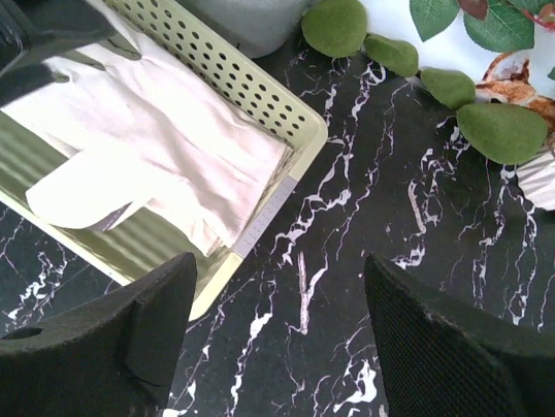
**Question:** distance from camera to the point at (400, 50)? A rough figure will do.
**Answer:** 48 cm

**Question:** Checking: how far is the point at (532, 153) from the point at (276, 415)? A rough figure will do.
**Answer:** 42 cm

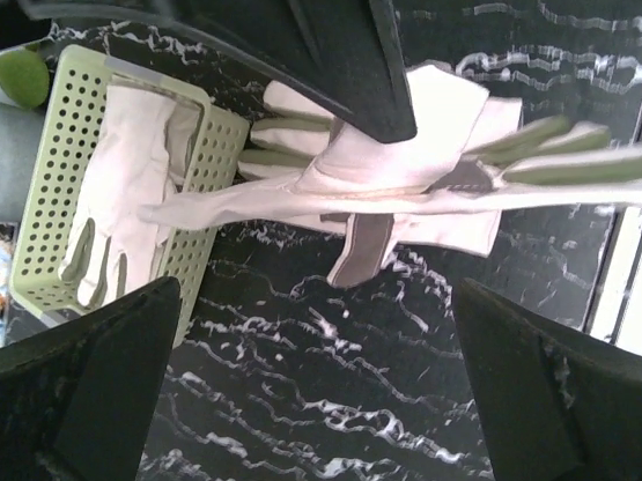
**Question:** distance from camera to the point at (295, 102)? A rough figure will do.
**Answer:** 44 cm

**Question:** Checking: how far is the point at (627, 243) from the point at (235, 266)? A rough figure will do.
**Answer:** 36 cm

